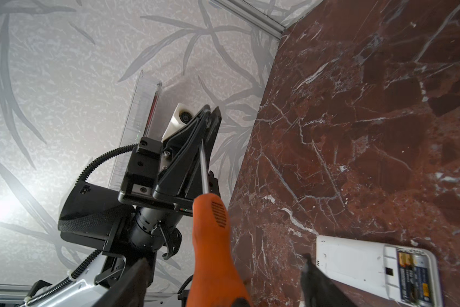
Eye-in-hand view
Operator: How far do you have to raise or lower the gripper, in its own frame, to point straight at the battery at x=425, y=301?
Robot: down: 10.2 centimeters
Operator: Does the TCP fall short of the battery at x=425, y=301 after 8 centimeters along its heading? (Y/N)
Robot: N
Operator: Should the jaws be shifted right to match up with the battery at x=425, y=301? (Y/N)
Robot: Y
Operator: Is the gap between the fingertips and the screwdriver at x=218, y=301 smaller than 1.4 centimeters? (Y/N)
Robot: N
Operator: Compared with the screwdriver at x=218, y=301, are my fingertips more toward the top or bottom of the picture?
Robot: top
